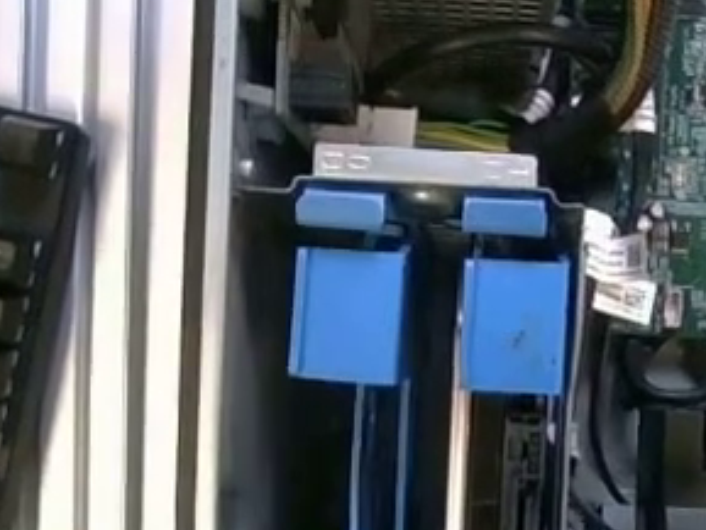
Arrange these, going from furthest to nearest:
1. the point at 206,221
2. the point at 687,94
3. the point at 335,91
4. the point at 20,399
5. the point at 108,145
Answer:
the point at 108,145
the point at 20,399
the point at 687,94
the point at 335,91
the point at 206,221

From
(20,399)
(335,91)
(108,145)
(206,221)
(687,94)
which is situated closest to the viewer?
(206,221)

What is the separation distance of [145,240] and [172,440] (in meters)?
0.074

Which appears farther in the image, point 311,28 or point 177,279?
point 177,279

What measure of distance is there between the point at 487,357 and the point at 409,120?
84 mm

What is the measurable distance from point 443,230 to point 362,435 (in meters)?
0.050

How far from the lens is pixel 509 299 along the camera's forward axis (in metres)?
0.190

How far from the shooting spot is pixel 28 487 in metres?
0.367

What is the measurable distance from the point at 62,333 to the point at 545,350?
231 millimetres

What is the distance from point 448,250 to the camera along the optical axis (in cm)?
21.1

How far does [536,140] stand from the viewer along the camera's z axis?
26.2 cm

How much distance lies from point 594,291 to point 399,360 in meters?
0.090

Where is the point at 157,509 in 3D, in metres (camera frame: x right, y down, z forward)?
(-0.073, 0.092, 0.366)

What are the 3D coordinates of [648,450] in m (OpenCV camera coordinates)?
(0.083, 0.052, 0.258)

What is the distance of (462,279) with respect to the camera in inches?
7.52

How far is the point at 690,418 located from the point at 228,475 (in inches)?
5.02

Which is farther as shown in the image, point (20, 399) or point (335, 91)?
point (20, 399)

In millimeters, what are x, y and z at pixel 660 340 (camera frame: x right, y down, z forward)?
(106, 26, 321)

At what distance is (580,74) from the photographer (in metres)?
0.327

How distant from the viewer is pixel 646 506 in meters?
0.248

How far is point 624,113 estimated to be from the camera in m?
0.259

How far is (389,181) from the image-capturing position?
0.196 m

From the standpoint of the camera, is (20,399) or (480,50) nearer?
(480,50)
